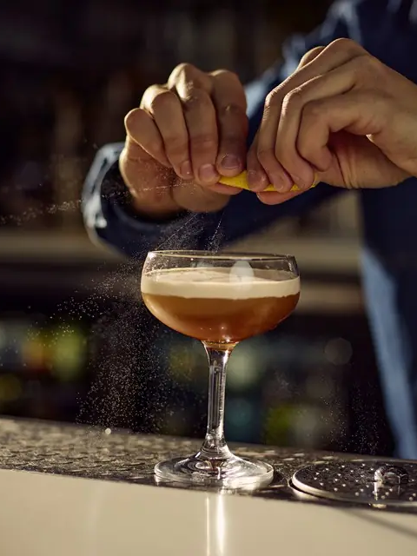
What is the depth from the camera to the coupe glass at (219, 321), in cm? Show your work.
Edge pixels: (219, 253), (219, 487)
True span across the view ~ 20.8 cm
Apparent span = 487 - 253 = 234 px
Focal length ~ 930 px
Depth = focal length * true span / apparent span = 930 * 20.8 / 234 = 82.7 cm
